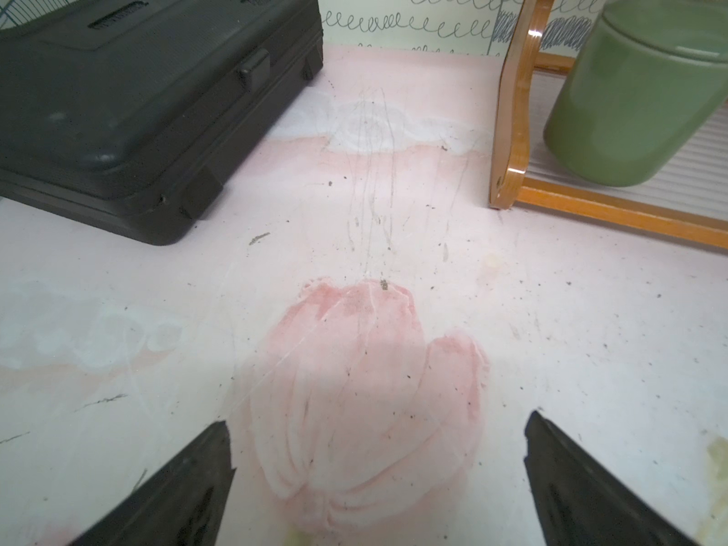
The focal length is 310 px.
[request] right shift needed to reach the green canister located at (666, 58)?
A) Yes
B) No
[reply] A
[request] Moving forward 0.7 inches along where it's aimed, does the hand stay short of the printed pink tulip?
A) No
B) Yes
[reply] B
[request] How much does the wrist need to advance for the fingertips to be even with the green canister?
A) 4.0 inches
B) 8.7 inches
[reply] A
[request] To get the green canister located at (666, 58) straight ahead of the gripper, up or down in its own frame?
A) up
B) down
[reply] A
